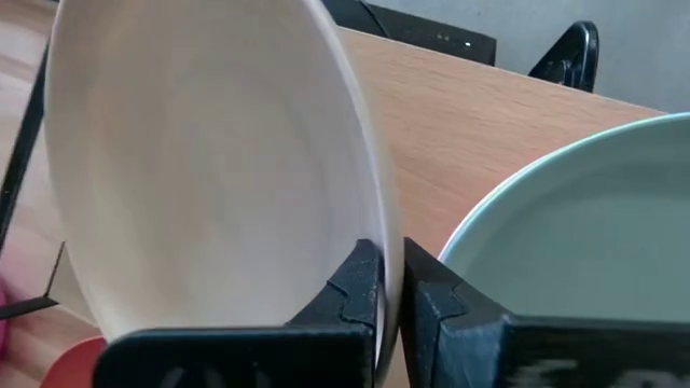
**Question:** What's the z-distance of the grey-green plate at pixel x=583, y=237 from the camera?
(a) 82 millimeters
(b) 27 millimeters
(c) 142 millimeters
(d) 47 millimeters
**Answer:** (c)

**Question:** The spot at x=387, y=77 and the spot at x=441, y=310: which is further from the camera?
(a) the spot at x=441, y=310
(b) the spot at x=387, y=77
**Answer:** (b)

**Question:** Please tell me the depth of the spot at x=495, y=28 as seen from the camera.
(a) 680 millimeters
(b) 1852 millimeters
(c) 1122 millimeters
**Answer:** (c)

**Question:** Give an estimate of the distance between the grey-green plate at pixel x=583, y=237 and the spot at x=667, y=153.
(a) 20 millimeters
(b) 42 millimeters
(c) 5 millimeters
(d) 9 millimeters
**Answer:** (b)

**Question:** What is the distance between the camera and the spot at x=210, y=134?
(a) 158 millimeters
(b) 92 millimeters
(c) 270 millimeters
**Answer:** (a)

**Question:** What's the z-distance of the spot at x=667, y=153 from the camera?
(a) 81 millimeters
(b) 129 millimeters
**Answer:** (b)

